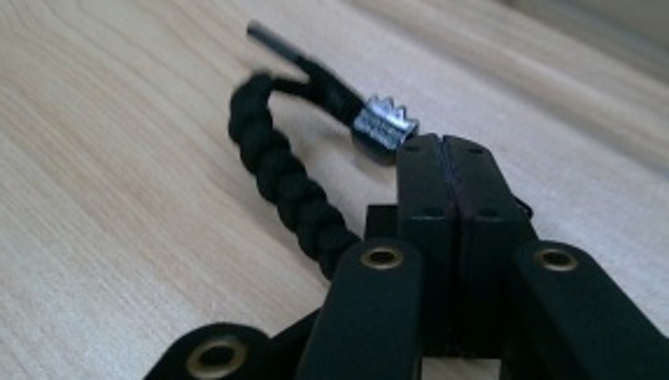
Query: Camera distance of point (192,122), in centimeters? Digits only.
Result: 14.0
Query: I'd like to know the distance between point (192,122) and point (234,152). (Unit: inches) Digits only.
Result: 0.6
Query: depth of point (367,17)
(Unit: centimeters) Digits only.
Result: 14.6
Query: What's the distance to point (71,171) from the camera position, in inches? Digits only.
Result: 5.5
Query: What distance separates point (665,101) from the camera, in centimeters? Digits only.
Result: 11.8
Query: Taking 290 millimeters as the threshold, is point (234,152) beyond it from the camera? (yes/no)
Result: no
